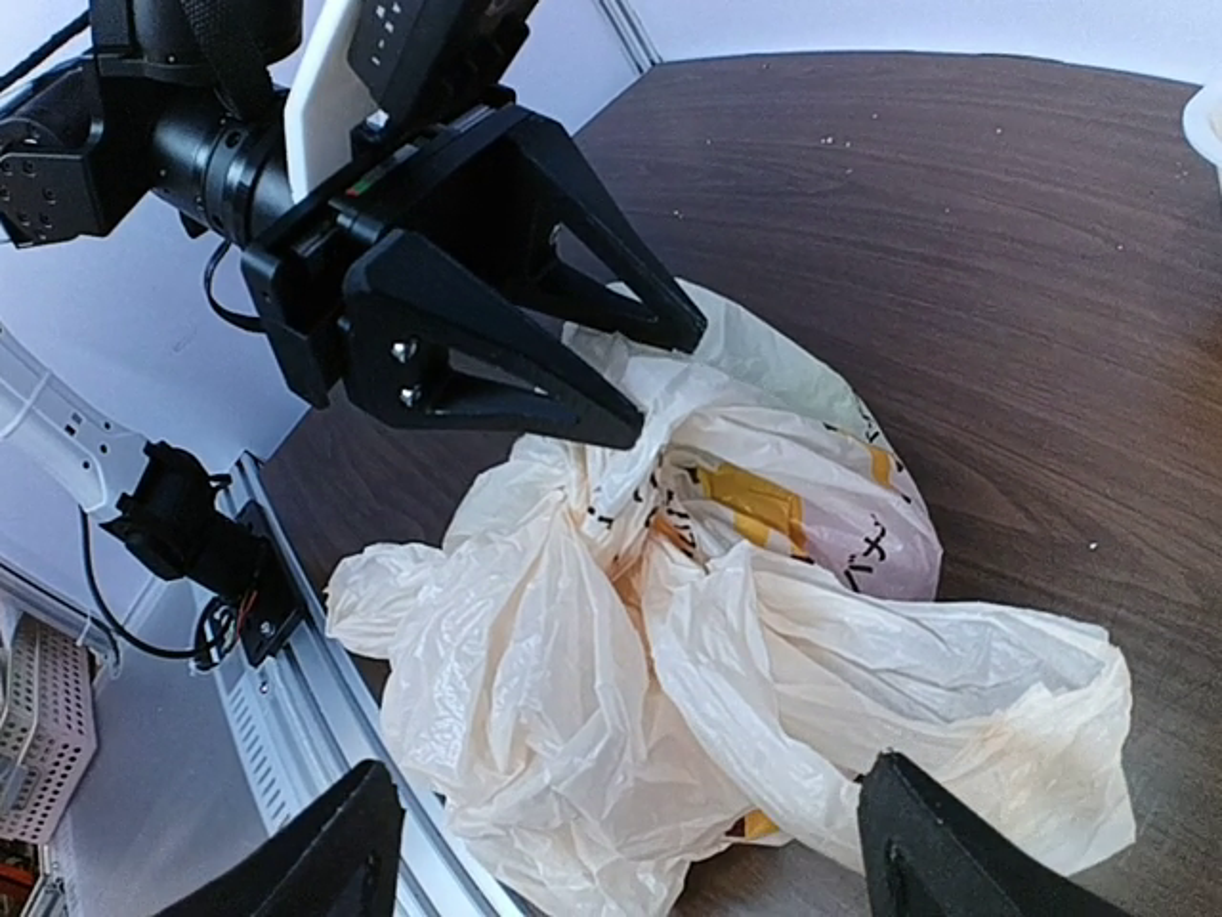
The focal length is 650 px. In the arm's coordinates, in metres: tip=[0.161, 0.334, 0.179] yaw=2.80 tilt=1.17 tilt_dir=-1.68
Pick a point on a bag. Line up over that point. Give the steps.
Bag: pixel (655, 648)
Spot straight below the gripper: (838, 848)
Offset right in the picture: about -0.012 m
Offset up in the picture: about 0.043 m
Picture right, in the arm's axes = (cos(yaw), sin(yaw)) = (cos(2.80), sin(2.80)) = (-0.942, 0.335)
Picture up, in the arm's axes = (-sin(yaw), cos(yaw)) = (-0.335, -0.942)
Move = offset right * picture right + offset up * picture up = -0.012 * (-0.942, 0.335) + 0.043 * (-0.335, -0.942) = (-0.003, -0.045) m
New position = tip + move = (0.161, 0.334) + (-0.003, -0.045) = (0.158, 0.289) m
Length of the move = sqrt((-0.003)^2 + (-0.045)^2) = 0.045 m
Lined up before moving (within 0.02 m)? 0.045 >= 0.02, so no
